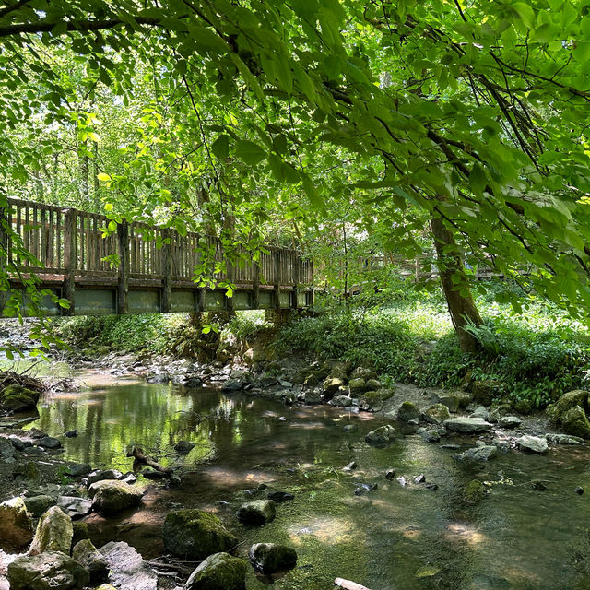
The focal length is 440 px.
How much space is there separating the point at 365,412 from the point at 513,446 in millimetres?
3735

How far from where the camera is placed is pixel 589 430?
317 inches

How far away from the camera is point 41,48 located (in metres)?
9.62

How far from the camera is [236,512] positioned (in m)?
5.54

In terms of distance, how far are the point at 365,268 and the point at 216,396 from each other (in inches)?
244

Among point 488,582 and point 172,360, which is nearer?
point 488,582

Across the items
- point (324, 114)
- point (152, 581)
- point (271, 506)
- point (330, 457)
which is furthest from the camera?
point (330, 457)

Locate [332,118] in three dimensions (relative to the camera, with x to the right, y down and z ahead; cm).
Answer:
(11, -53, 131)

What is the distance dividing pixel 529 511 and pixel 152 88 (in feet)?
29.3

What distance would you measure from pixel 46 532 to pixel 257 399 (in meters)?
8.82

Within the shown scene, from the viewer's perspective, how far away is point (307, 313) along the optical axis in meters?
18.0

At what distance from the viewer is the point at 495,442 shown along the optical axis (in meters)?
8.11

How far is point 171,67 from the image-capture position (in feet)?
15.3

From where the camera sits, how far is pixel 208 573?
3871mm

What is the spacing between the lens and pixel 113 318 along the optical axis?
24031 millimetres

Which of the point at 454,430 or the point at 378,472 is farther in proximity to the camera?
the point at 454,430

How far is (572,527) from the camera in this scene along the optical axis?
5.04 metres

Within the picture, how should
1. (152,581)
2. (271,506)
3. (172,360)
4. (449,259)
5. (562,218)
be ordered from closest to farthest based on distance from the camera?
1. (562,218)
2. (449,259)
3. (152,581)
4. (271,506)
5. (172,360)

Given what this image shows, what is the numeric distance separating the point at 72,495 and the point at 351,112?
6.35 meters

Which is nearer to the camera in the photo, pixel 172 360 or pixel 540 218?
pixel 540 218

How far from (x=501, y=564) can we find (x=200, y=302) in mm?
9875

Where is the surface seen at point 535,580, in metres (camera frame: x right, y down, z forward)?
(2.28, 2.71, 4.14)

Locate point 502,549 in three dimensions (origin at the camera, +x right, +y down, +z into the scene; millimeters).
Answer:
(2211, 2711, 4637)
